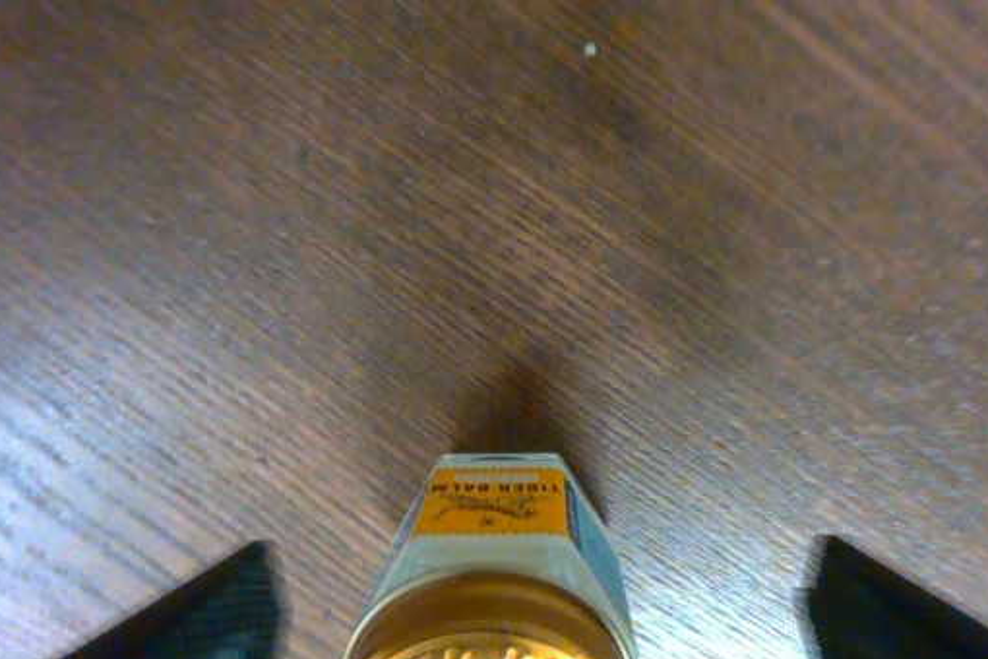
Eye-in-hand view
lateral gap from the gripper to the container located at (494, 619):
Left 0.6 centimetres.
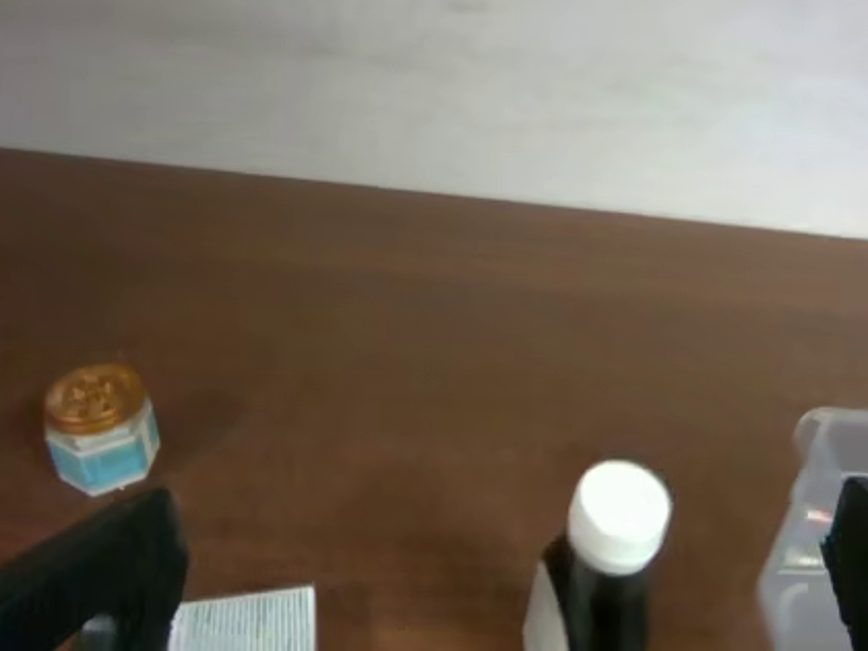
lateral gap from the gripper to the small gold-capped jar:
Left 18.2 centimetres.
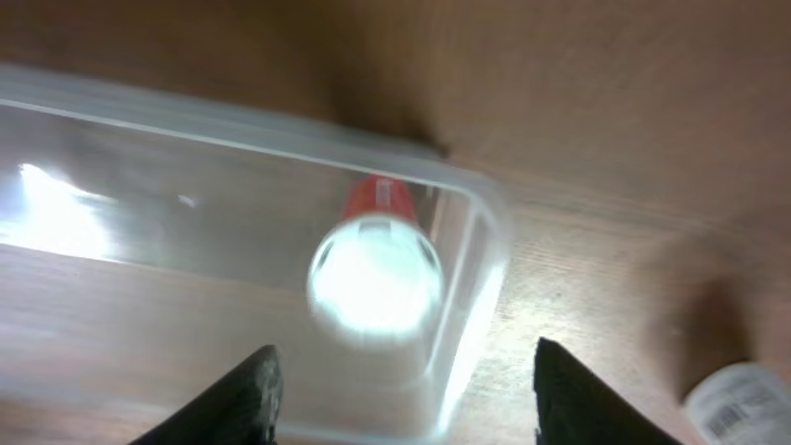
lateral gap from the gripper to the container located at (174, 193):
Left 13.6 centimetres.
